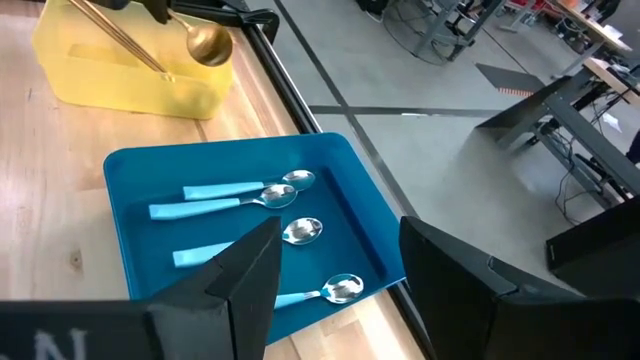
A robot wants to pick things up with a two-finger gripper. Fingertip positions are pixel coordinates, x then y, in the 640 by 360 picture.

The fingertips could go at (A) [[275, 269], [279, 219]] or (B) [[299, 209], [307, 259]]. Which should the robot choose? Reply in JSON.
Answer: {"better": "B", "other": "misses"}

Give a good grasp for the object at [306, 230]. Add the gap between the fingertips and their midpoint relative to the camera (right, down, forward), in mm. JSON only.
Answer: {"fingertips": [[298, 214], [308, 252]], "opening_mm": 48, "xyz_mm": [-17, 63, 365]}

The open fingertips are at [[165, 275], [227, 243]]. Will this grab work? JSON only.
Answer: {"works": true}

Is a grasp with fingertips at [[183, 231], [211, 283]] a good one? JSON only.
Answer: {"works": true}

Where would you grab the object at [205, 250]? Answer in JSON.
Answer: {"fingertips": [[193, 241], [202, 276]]}

